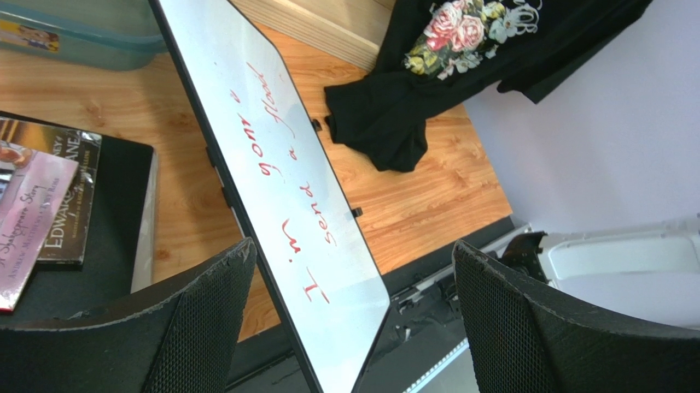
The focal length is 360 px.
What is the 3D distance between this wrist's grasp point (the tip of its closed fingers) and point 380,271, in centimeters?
41.2

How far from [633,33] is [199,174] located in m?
0.819

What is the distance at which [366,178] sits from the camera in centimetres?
59.7

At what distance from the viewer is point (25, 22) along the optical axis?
321 mm

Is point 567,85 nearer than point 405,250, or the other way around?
point 405,250

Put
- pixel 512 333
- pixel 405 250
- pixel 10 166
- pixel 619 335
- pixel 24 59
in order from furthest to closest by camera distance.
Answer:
pixel 405 250, pixel 24 59, pixel 10 166, pixel 512 333, pixel 619 335

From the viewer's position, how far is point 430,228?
652mm

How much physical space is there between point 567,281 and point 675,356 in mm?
940

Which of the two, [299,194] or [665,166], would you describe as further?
[665,166]

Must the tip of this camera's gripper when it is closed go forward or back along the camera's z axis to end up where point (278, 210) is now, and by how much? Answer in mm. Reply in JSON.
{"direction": "forward", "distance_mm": 130}

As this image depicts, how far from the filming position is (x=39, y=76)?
0.362 metres

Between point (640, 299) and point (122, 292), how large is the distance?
92.9 cm

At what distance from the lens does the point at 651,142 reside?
27.00 inches

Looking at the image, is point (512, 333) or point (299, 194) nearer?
point (512, 333)

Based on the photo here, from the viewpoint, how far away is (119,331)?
6.3cm

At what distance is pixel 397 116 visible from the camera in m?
0.641

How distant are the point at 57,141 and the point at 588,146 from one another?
0.902m

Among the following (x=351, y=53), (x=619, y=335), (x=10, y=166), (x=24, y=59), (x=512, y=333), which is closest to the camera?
(x=619, y=335)

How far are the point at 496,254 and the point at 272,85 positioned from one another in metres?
0.559

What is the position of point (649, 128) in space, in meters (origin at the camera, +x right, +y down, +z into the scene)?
(0.574, -0.139, 0.683)

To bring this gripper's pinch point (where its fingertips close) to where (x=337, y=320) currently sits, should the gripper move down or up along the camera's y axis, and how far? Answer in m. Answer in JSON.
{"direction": "down", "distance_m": 0.081}

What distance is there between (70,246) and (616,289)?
960mm

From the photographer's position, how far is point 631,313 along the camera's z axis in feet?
2.485

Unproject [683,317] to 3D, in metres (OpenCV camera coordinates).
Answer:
(0.651, 0.233, 0.696)

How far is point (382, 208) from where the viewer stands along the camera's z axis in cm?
59.6

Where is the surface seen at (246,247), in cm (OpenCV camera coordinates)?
(-4.1, 1.8, 13.5)

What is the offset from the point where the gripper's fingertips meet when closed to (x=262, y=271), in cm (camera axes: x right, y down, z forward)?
(-5.7, 2.6, 7.4)
